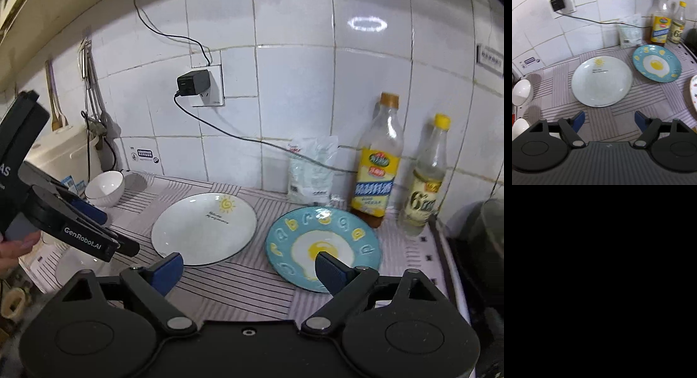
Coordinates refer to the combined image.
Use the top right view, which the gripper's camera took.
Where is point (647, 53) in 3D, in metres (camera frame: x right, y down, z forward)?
(0.174, -0.160, 0.388)

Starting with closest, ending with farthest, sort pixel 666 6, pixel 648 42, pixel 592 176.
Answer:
pixel 592 176 < pixel 666 6 < pixel 648 42

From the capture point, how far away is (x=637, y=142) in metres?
0.06

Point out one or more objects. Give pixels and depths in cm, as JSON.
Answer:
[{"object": "round white sun-printed ceramic plate", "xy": [602, 81], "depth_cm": 35.0}]

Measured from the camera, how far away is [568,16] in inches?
11.21

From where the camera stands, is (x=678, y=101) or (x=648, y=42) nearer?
(x=678, y=101)

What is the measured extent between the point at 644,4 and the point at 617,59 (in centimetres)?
26.5

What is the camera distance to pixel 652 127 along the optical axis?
0.255 feet

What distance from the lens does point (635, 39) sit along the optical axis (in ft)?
1.23

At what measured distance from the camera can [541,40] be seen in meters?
0.33

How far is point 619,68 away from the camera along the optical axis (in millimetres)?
344

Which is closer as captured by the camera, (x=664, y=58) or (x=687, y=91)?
(x=687, y=91)

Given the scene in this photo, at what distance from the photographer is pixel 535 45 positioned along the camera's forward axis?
335mm

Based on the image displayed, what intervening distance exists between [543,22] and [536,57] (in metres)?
0.17

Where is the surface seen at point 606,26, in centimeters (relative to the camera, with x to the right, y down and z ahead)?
(0.5, -25.9, 36.0)

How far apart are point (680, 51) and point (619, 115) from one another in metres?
0.43

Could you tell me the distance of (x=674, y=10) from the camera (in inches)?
11.31

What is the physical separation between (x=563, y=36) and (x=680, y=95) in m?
0.48
